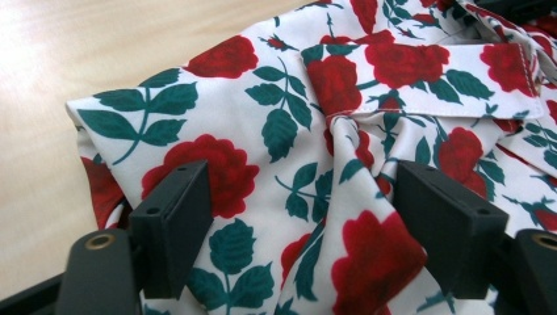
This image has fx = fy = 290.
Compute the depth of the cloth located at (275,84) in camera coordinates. It's 11.7 centimeters away.
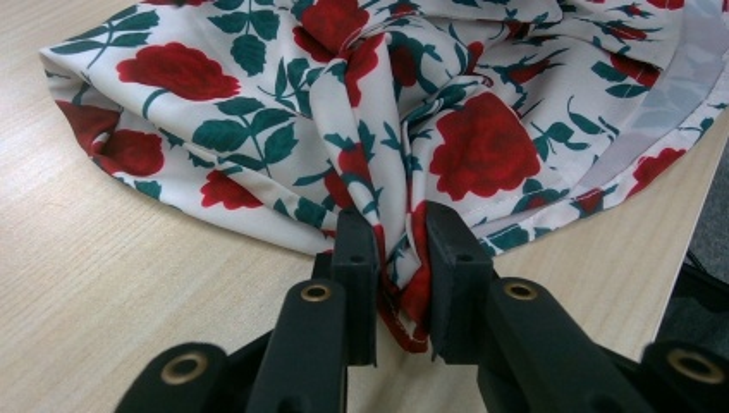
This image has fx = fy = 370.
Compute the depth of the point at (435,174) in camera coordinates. It's 10.5 centimeters away.
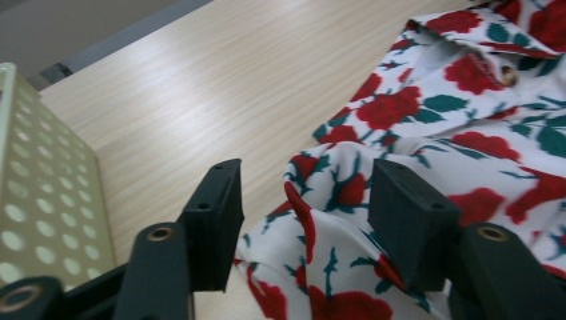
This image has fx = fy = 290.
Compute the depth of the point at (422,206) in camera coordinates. It's 7.2 centimeters away.
